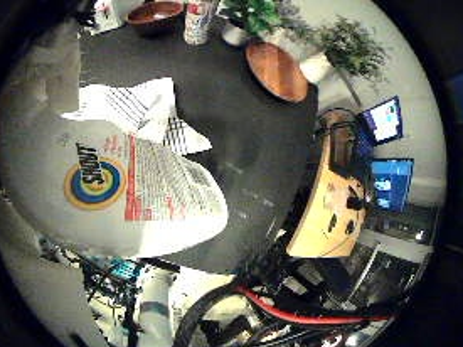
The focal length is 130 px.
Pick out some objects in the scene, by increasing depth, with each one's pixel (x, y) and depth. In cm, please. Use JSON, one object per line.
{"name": "striped white cloth", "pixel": [147, 110], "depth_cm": 20.0}
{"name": "brown wooden bowl", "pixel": [276, 71], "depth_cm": 32.1}

